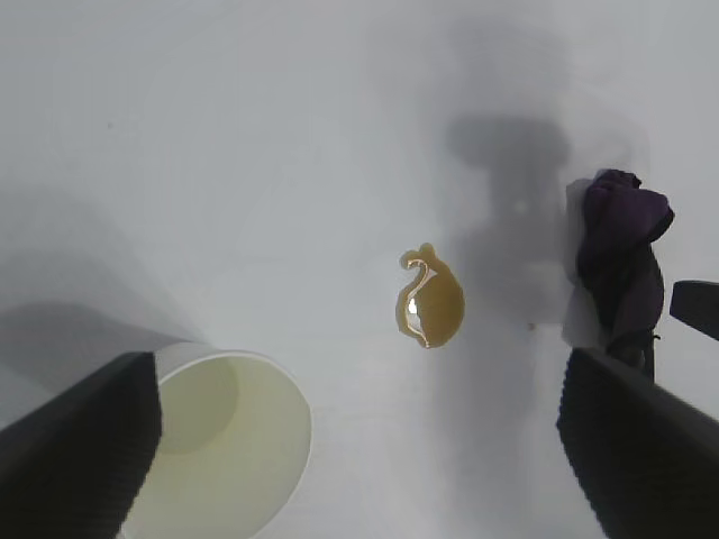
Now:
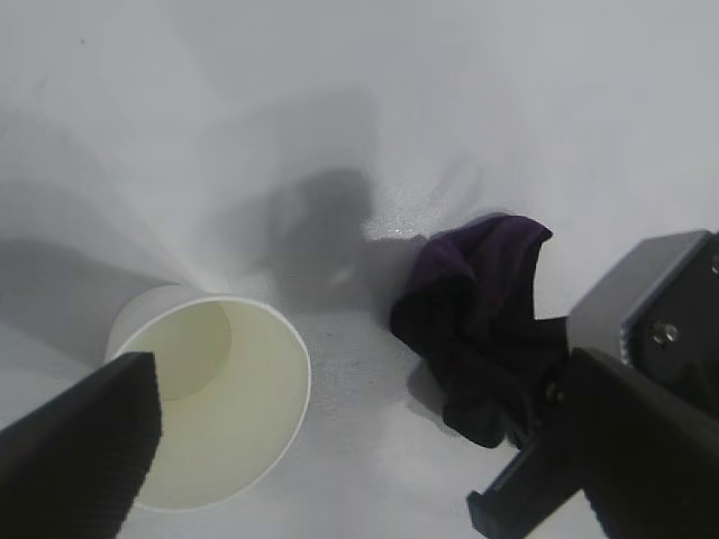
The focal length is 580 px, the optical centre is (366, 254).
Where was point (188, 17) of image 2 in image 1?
[202, 99]
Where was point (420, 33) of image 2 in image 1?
[414, 106]
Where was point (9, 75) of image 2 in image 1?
[42, 155]
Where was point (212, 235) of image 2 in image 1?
[222, 295]
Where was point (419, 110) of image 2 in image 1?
[415, 175]
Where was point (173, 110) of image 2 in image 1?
[188, 182]
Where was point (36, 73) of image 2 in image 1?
[66, 152]
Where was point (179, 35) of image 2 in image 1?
[194, 115]
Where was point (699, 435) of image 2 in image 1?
on the gripper
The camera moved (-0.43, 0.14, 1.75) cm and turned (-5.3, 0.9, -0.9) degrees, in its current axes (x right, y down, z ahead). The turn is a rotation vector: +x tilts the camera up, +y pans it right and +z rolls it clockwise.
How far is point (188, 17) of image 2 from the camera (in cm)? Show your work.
Same point in image 1: (202, 99)
Lens distortion: small
Corrected for the turn = (202, 99) rotated by (5.3, -0.9, 0.9) degrees = (190, 36)
Shift in y = 36 - 17 = 19 px
Pixels from centre = 36 - 254 = -218 px
Depth = (focal length × move down - pixels from centre × move ahead) / shift = (580 × 0.14 - (-218) × 1.75) / 19 = (81.2 - (-381.5)) / 19 = 462.7 / 19 = 24.4 cm
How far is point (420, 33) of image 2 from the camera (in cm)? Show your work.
Same point in image 1: (414, 106)
Lens distortion: small
Corrected for the turn = (414, 106) rotated by (5.3, -0.9, 0.9) degrees = (409, 48)
Shift in y = 48 - 33 = 15 px
Pixels from centre = 48 - 254 = -206 px
Depth = (focal length × move down - pixels from centre × move ahead) / shift = (580 × 0.14 - (-206) × 1.75) / 15 = (81.2 - (-360.5)) / 15 = 441.7 / 15 = 29.4 cm
